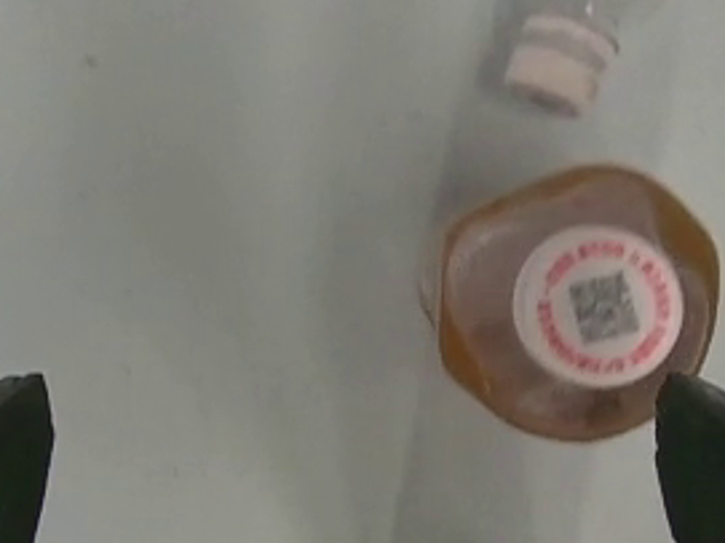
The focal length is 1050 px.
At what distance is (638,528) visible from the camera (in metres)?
0.37

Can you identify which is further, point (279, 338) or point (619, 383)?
point (279, 338)

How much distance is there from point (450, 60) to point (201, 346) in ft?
0.45

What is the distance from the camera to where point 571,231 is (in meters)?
0.20

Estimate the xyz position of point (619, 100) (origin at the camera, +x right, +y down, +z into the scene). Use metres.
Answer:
(0.091, -0.061, 0.374)

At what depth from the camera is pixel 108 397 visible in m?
0.38

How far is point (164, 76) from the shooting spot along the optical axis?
386 mm

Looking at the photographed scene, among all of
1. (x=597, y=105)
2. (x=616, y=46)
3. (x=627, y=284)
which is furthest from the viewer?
(x=597, y=105)

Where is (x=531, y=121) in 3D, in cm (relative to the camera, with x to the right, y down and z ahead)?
(6.0, -5.4, 37.6)

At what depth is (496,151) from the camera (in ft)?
1.24

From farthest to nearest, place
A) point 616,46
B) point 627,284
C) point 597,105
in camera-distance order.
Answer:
1. point 597,105
2. point 616,46
3. point 627,284

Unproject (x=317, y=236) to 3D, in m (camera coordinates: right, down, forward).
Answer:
(-0.017, -0.013, 0.380)

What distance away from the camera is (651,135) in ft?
1.22

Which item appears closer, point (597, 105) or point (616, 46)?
point (616, 46)

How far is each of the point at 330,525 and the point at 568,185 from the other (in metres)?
0.19

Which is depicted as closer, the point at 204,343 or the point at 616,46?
the point at 616,46

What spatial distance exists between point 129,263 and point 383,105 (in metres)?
0.11

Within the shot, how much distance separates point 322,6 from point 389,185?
70mm

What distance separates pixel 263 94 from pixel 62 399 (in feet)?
0.44

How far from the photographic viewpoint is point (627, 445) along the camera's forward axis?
0.37 meters

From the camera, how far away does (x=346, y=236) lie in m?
0.38

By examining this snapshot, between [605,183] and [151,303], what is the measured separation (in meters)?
0.20

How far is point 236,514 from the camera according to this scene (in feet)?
1.24
